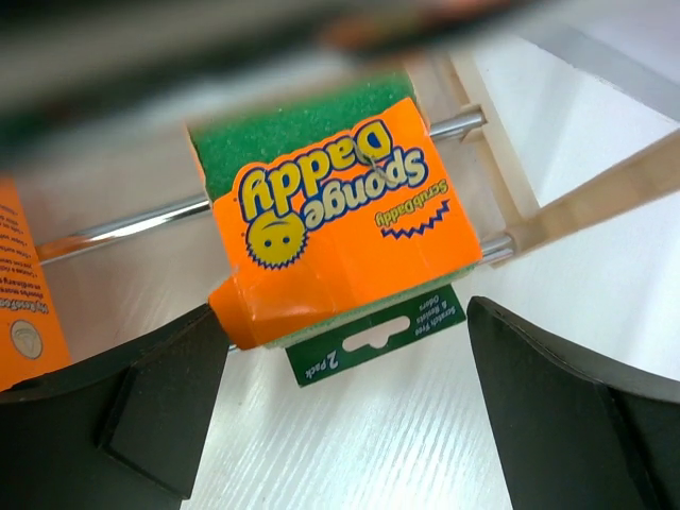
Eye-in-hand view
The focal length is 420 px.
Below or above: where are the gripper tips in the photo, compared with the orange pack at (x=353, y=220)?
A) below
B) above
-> A
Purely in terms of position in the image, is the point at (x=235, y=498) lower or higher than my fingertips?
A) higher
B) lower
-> B
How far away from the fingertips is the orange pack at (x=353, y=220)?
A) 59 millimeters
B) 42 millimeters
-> B
